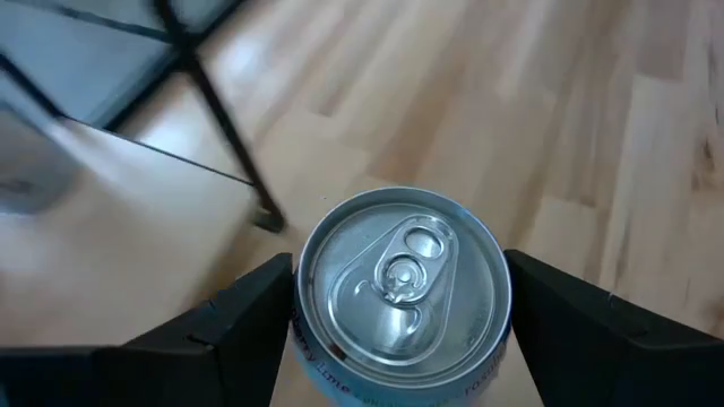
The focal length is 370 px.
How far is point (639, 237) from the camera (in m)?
0.23
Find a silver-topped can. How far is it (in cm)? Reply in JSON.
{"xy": [401, 318], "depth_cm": 8.9}
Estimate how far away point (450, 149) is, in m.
0.29
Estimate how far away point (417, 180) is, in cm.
27.6
